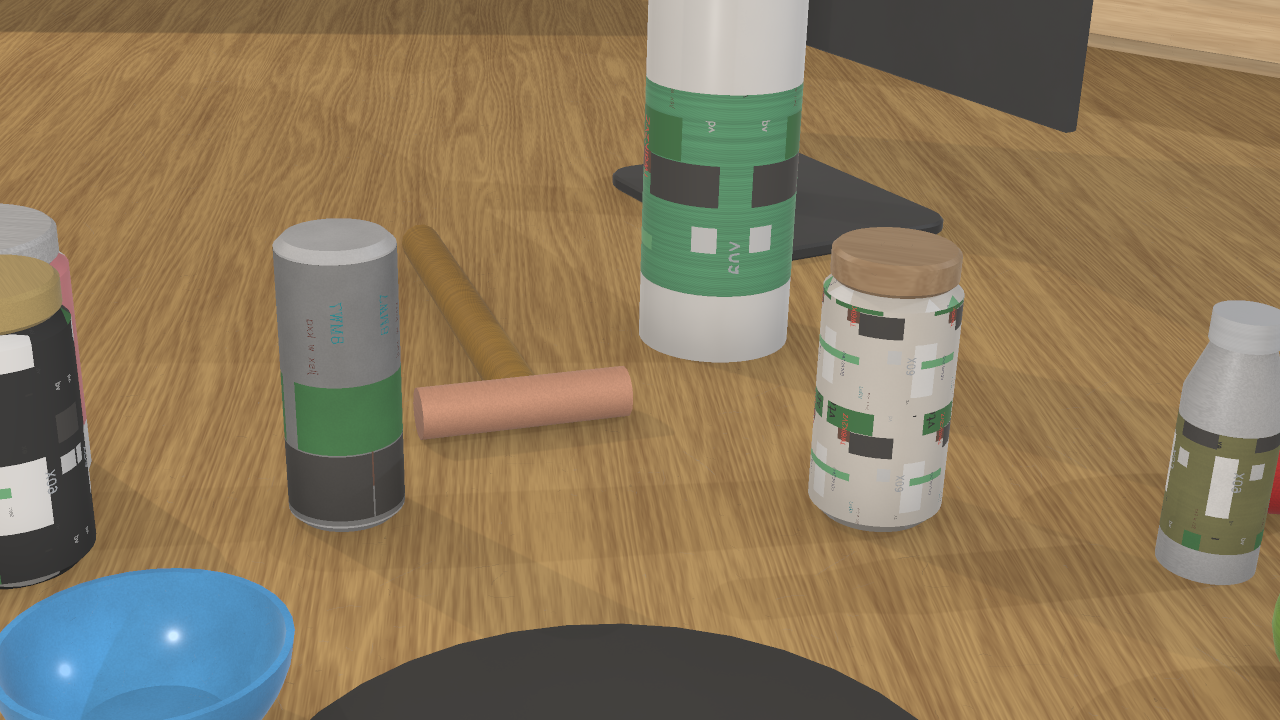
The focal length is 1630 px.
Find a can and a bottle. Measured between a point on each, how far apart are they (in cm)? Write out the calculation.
Can: at (340, 372), depth: about 70.4 cm
Bottle: at (1224, 449), depth: about 69.2 cm
Difference in the image plane: about 37.8 cm
Depth difference = 70.4 - 69.2 = 1.2 cm
Total distance = sqrt(difference in the image plane^2 + depth difference^2) = sqrt(37.8^2 + 1.2^2) = 37.8 cm
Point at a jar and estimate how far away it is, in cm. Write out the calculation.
Position in the image: (885, 377)
Opposite edges: (867, 530), (900, 228)
Span in pixels = sqrt((900 - 867)^2 + (530 - 228)^2) = 304 px
Physical span: about 13.8 cm
Depth = focal length * physical span / span in pixels = 1630 * 13.8 / 304 = 74.0 cm
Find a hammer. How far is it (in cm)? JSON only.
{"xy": [498, 364], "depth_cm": 86.1}
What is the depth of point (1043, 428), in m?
0.862
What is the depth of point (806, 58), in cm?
168.9
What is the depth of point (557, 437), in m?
0.836
